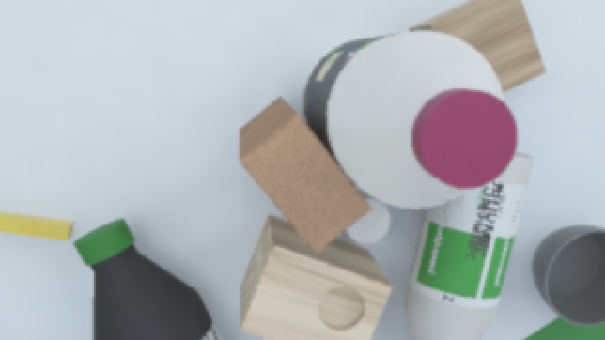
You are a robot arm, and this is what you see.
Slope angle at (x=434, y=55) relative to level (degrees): 63
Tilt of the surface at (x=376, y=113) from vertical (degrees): 27
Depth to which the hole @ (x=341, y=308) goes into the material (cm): 0.7
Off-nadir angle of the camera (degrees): 10
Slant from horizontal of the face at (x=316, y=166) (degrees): 0
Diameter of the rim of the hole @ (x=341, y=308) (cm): 2.4
